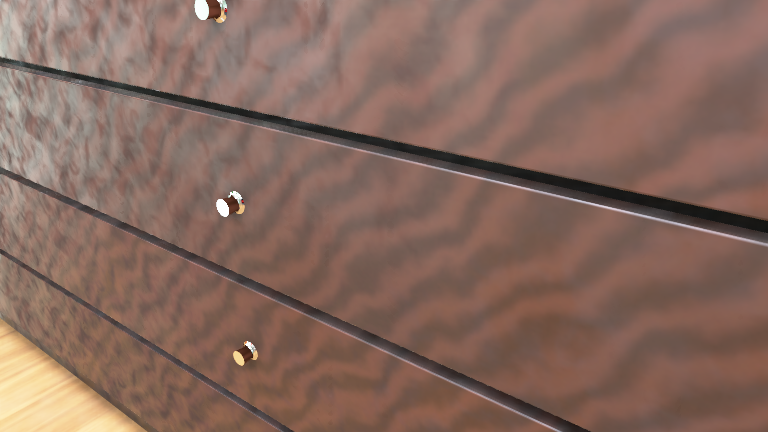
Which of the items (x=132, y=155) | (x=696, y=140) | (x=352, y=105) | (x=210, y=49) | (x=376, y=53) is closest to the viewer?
(x=696, y=140)

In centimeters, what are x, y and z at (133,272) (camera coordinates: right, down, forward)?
(-33.5, 7.6, 71.9)

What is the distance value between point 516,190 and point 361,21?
0.537 ft

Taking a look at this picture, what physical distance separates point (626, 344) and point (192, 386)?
581 millimetres

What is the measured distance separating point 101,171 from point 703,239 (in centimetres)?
66.1

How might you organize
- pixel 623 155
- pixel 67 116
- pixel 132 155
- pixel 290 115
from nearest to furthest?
pixel 623 155, pixel 290 115, pixel 132 155, pixel 67 116

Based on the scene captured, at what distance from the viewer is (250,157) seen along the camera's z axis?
505 millimetres

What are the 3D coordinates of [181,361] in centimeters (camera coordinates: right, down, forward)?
(-27.9, 20.1, 74.1)

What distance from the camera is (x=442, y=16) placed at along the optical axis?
1.146 feet

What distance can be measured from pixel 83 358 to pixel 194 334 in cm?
39.5

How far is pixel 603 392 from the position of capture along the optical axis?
0.369 metres

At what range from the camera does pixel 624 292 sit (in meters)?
0.338

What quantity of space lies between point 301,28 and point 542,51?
7.63 inches

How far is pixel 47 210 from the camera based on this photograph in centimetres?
81.9

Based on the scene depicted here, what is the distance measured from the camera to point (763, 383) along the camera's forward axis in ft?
1.010

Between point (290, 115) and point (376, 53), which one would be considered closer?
point (376, 53)

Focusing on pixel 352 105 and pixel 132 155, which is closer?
pixel 352 105

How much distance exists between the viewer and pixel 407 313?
1.484ft

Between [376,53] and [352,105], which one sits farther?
[352,105]

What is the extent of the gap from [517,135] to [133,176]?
48.3cm

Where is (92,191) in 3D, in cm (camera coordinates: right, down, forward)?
(-38.6, -3.2, 71.3)

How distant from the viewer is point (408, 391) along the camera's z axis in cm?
48.2

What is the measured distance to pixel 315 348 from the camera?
541mm
